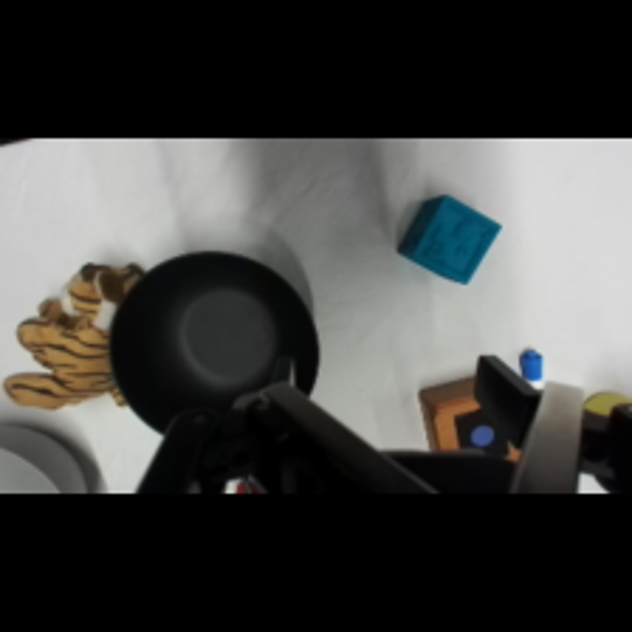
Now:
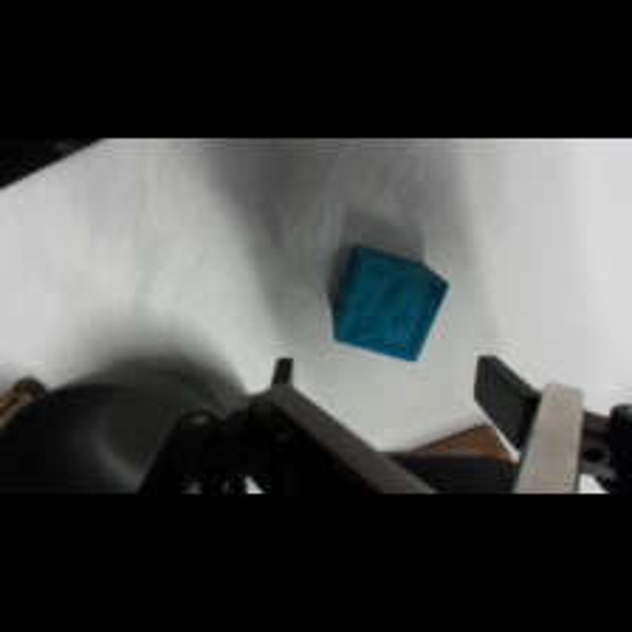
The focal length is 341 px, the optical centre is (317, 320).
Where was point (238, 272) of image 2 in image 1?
[333, 205]
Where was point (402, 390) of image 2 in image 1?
[437, 328]
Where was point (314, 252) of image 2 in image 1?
[394, 201]
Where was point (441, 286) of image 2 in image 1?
[495, 227]
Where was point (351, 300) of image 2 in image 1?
[430, 226]
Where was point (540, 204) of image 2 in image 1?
[561, 196]
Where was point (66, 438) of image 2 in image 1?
[159, 318]
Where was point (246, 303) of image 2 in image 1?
[333, 232]
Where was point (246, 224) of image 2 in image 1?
[349, 169]
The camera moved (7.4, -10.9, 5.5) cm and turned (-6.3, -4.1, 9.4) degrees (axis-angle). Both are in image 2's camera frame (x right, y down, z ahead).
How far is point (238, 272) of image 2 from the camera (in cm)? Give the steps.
Match in image 1: (333, 205)
Lens distortion: small
Corrected for the turn = (333, 205) rotated by (6.3, 4.1, -9.4) degrees = (336, 158)
Parallax in y = 158 - 272 = -114 px
Pixels from centre = 158 - 320 = -162 px
Depth = (focal length · move down - pixels from centre · move ahead) / parallax = (341 · (-10.9) - (-162) · 5.5) / (-114) = (-3716.9 - (-891)) / (-114) = -2825.9 / (-114) = 24.8 cm
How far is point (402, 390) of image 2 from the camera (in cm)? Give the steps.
Match in image 1: (437, 328)
Lens distortion: small
Corrected for the turn = (437, 328) rotated by (6.3, 4.1, -9.4) degrees = (463, 268)
Parallax in y = 268 - 390 = -122 px
Pixels from centre = 268 - 320 = -52 px
Depth = (focal length · move down - pixels from centre · move ahead) / parallax = (341 · (-10.9) - (-52) · 5.5) / (-122) = (-3716.9 - (-286)) / (-122) = -3430.9 / (-122) = 28.1 cm
